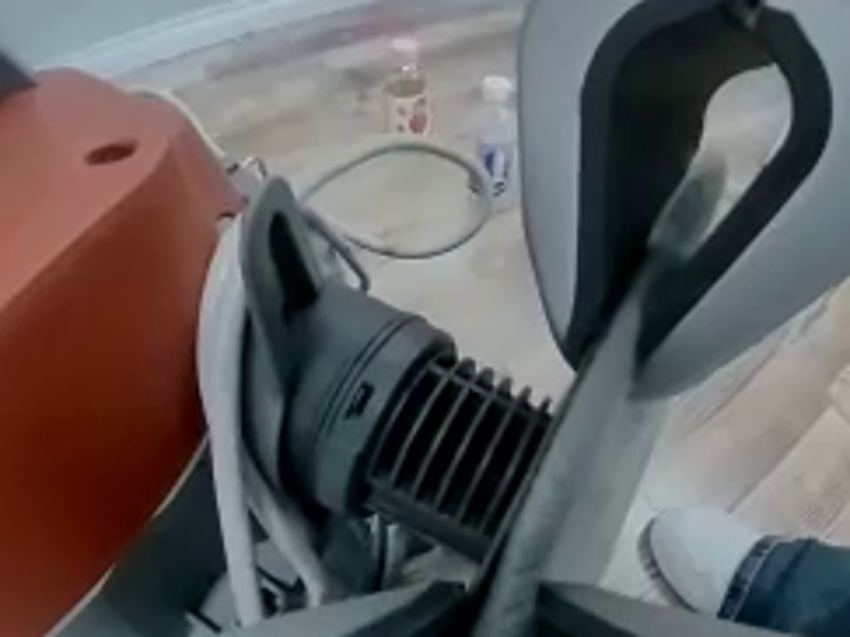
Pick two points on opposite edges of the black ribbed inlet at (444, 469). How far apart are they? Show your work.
Physical size ≈ 4.3 cm
Edge pixels: (415, 530), (491, 377)
Size in pixels = √((491 − 415)² + (530 − 377)²) = 171 px
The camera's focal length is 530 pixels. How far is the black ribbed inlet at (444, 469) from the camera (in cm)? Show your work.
Distance from the camera = focal length × physical size ÷ size in pixels = 530 × 4.3 ÷ 171 = 13.3 cm
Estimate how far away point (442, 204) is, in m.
0.750
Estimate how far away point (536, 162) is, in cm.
12.8
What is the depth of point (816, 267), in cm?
9.8
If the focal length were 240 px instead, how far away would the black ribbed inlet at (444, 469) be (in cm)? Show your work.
Distance from the camera = focal length × physical size ÷ size in pixels = 240 × 4.3 ÷ 171 = 6.0 cm
